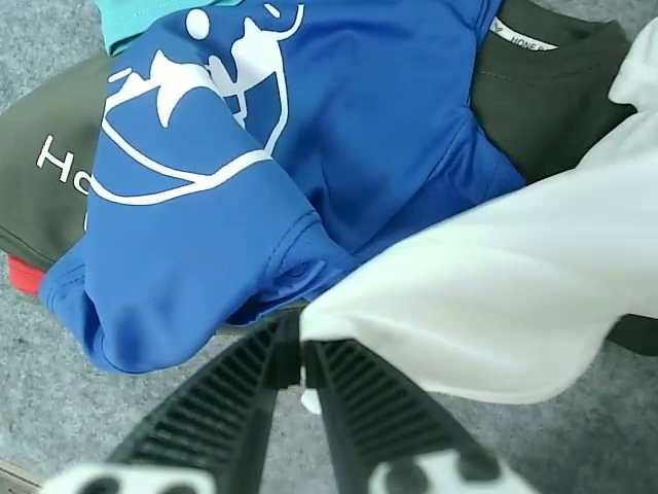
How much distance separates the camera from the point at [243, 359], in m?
0.109

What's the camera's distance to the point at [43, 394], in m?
0.298

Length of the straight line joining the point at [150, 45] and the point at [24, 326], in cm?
21.5

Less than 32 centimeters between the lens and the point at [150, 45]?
yes

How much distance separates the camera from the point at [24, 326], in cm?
30.1

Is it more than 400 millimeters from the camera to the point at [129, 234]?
no

